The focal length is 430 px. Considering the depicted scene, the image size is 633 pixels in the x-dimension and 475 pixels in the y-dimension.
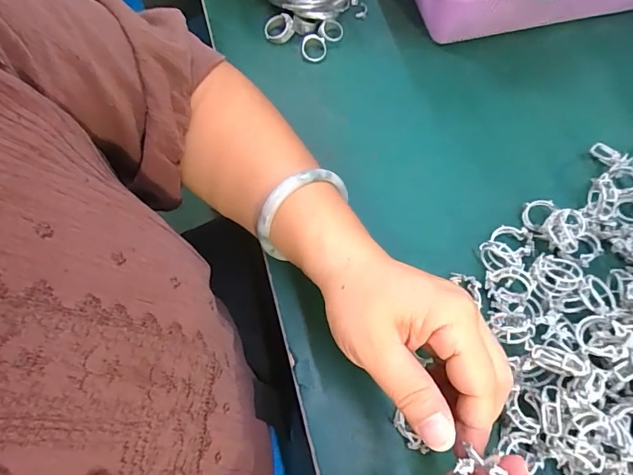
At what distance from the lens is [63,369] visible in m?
0.170

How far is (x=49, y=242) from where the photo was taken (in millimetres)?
177

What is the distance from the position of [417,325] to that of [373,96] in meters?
0.252

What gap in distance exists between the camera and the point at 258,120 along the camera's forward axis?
0.935 ft

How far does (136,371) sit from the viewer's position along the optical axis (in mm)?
192

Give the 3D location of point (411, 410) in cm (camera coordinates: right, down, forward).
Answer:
(4.4, 8.0, 19.7)

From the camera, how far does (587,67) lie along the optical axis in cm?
40.5

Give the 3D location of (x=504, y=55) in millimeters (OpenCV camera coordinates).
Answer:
(176, -170, 397)

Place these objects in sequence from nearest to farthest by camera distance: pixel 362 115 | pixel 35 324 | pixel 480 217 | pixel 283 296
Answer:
pixel 35 324 < pixel 283 296 < pixel 480 217 < pixel 362 115

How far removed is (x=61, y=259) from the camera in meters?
0.179

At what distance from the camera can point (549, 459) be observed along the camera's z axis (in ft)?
0.849

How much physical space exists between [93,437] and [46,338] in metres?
0.045

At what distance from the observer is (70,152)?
199mm

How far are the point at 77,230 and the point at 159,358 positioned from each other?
7.0cm

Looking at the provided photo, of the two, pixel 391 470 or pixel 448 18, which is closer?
pixel 391 470

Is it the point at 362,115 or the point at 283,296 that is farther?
the point at 362,115

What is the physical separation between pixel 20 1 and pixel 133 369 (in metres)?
0.170

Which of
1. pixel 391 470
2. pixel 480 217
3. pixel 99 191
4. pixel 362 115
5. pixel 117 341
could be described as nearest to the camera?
pixel 117 341

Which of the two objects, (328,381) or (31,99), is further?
(328,381)

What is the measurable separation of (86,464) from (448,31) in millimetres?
412

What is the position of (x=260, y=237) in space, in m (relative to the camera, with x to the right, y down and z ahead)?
(-0.036, 0.000, 0.273)

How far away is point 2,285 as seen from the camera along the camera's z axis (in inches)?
6.33

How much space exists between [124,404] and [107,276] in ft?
0.185
